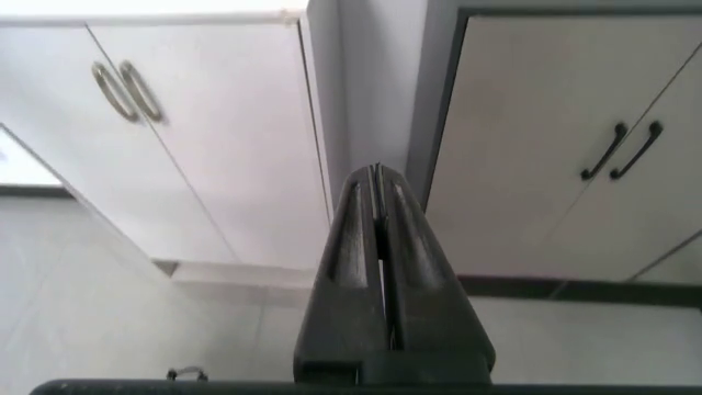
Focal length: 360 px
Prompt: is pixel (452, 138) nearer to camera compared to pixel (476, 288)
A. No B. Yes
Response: B

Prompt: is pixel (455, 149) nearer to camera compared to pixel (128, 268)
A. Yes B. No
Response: A

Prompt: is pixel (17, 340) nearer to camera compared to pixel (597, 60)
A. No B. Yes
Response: A

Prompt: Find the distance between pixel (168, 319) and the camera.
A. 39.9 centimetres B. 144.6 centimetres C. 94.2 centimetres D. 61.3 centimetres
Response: C

